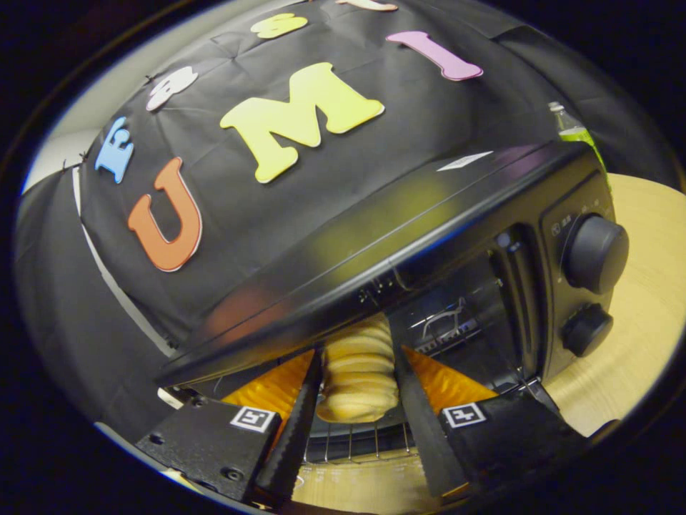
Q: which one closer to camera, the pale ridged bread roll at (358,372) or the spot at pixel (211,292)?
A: the pale ridged bread roll at (358,372)
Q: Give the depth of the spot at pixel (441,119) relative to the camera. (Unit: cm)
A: 37.5 centimetres
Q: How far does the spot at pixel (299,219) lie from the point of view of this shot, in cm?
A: 45.1 centimetres
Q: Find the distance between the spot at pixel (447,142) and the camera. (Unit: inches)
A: 15.3 inches
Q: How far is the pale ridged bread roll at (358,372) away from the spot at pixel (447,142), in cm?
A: 48.3 centimetres
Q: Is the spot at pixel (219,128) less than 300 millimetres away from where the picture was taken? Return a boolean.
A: false
